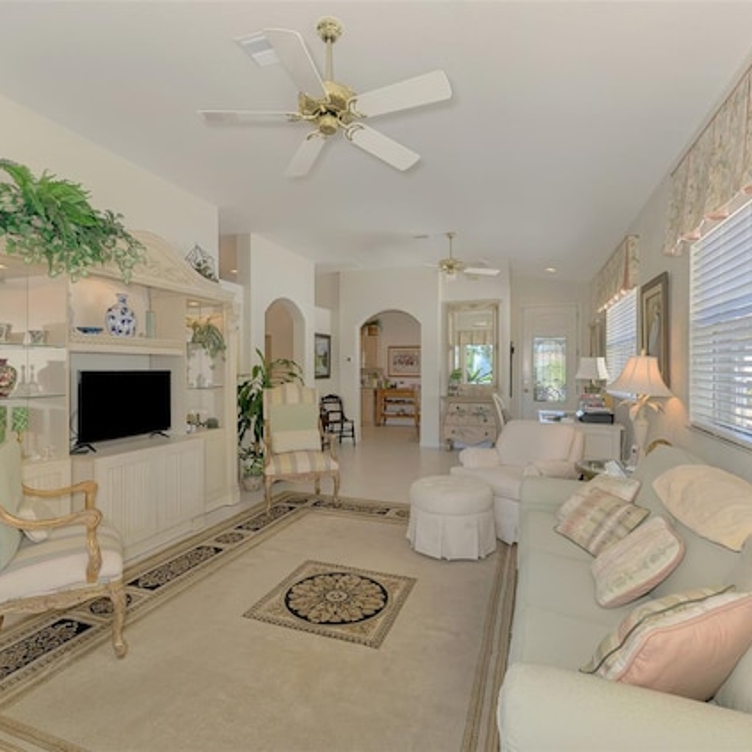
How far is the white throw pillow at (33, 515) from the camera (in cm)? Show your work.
Edge pixels: (28, 498), (38, 542)
Actual span ≈ 24.9 cm
Span in pixels = sqrt((38 - 28)^2 + (542 - 498)^2) = 45 px
Focal length ≈ 510 px
Distance from the camera = focal length * actual span / span in pixels = 510 * 24.9 / 45 = 282.2 cm
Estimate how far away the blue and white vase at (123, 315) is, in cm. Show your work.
Edge pixels: (120, 293), (120, 336)
Actual span ≈ 32.0 cm
Span in pixels = 336 - 293 = 43 px
Distance from the camera = focal length * actual span / span in pixels = 510 * 32.0 / 43 = 379.5 cm
